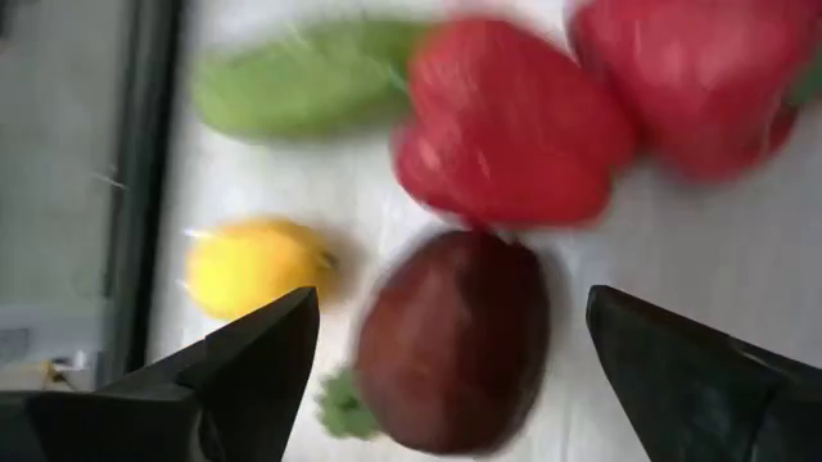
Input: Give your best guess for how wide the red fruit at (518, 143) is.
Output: 0.070 m
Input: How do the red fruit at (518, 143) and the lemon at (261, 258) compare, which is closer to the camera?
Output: the red fruit
